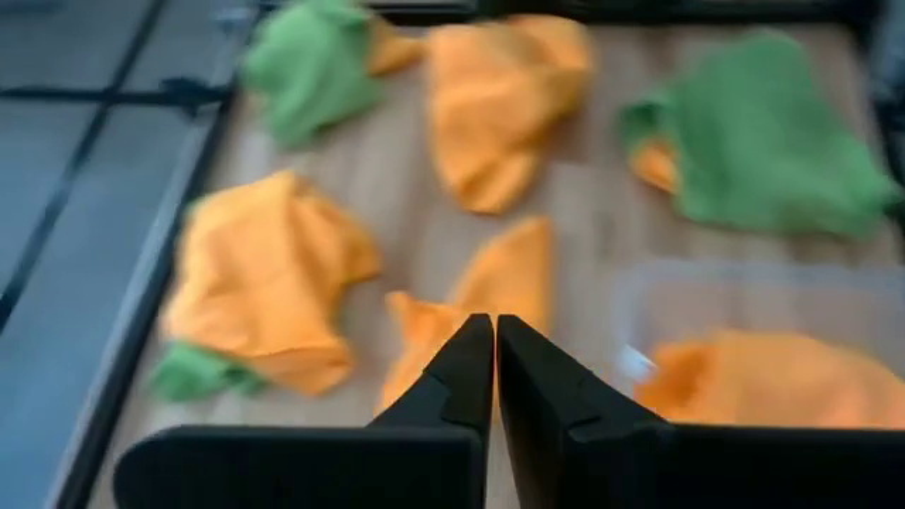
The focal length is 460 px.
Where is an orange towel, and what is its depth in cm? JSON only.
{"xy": [511, 68], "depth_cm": 47.9}
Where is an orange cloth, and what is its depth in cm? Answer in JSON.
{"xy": [275, 253], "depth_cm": 44.0}
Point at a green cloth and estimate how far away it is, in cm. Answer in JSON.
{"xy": [781, 176], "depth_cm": 39.5}
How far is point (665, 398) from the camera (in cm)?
35.5
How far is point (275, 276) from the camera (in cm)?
43.9
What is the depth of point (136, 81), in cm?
191.5
